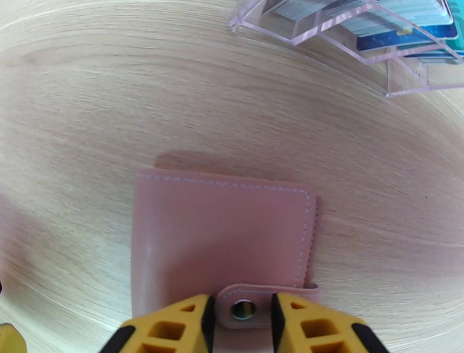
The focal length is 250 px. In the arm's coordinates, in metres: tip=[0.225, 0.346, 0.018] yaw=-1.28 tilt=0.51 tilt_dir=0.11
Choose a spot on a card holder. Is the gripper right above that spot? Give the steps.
Card holder: at (231, 238)
Going straight down, the gripper lands at: (245, 303)
Error right in the picture ≈ -0.005 m
Error up in the picture ≈ 0.028 m
Picture right, in the arm's axes = (cos(yaw), sin(yaw)) = (cos(-1.28), sin(-1.28)) = (0.287, -0.958)
Picture up, in the arm's axes = (-sin(yaw), cos(yaw)) = (0.958, 0.287)
Move = error right · picture right + error up · picture up = -0.005 · (0.287, -0.958) + 0.028 · (0.958, 0.287) = (0.025, 0.013) m
Goal = tip + move = (0.225, 0.346) + (0.025, 0.013) = (0.250, 0.359) m
Length of the move = √(0.025² + 0.013²) = 0.028 m
Lined up (within 0.02 m)? 0.028 ≥ 0.02, so no
